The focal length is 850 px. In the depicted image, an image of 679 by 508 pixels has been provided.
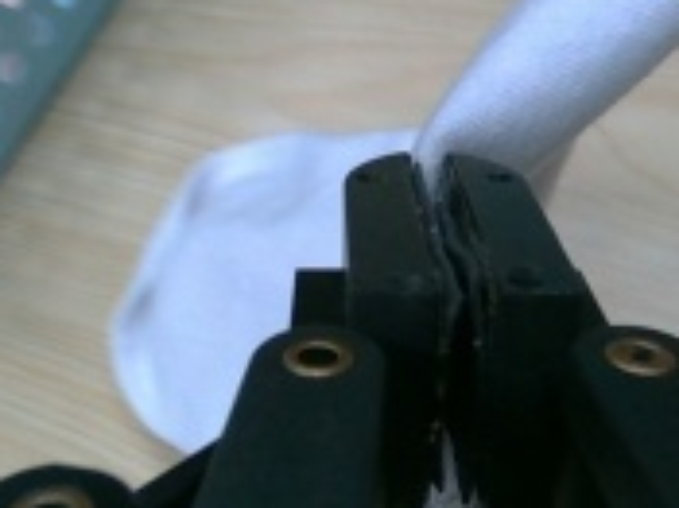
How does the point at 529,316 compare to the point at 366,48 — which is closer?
the point at 529,316

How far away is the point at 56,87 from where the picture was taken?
26.0cm

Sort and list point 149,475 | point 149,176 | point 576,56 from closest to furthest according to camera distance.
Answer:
point 576,56, point 149,475, point 149,176

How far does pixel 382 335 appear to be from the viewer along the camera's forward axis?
0.263 feet

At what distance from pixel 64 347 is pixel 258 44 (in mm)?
104

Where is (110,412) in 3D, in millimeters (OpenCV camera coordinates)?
(-55, 38, 207)

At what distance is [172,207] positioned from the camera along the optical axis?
0.749 ft

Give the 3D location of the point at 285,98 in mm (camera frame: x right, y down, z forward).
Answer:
(-16, -45, 241)

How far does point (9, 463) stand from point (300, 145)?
0.106m

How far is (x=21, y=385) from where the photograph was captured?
0.216 m

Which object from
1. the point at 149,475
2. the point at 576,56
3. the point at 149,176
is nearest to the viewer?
the point at 576,56

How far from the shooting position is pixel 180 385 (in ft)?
0.656

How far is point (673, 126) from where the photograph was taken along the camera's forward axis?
208 mm

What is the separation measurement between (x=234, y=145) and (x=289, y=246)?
0.043 metres

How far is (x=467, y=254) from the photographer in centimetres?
8.9

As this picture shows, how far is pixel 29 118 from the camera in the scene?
253 mm

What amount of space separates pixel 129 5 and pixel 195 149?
70 mm

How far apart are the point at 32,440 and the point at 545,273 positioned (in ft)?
0.541

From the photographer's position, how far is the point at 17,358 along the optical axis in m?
0.220

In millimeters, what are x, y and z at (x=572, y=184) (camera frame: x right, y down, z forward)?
(58, -18, 207)

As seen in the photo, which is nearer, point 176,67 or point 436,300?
point 436,300

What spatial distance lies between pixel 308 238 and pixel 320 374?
0.139 m

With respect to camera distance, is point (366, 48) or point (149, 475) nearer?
point (149, 475)
